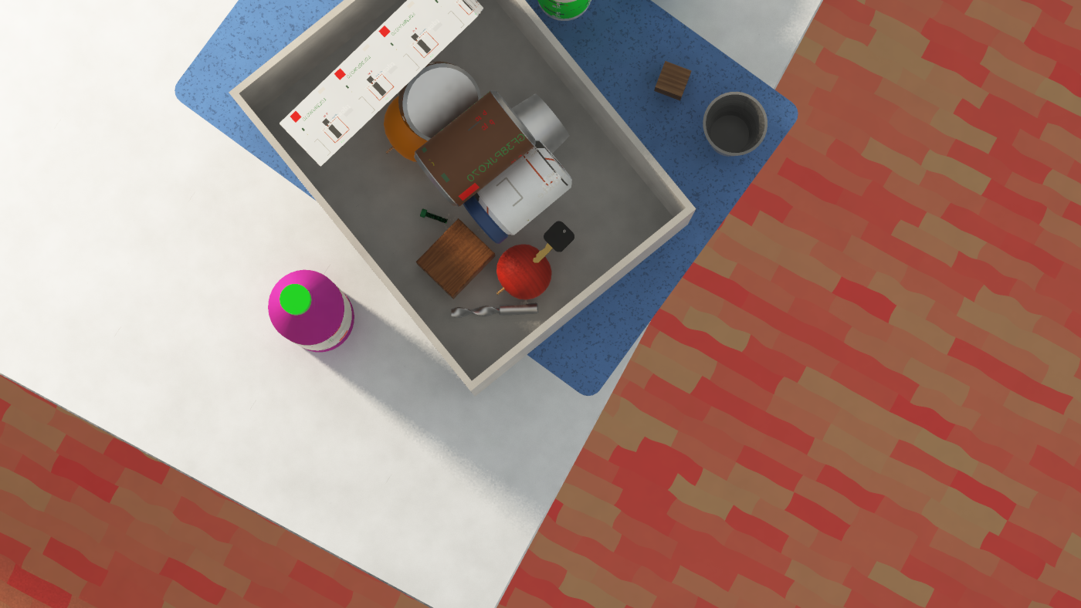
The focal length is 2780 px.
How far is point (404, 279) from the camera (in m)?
3.04
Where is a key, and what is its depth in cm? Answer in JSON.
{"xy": [555, 240], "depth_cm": 298.0}
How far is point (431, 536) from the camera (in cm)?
302.8
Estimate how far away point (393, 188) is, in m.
3.05
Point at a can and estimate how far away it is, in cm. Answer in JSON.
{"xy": [474, 148], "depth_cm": 287.1}
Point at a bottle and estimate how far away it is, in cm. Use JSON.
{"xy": [310, 311], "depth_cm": 278.8}
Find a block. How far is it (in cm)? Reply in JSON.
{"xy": [455, 258], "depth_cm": 300.6}
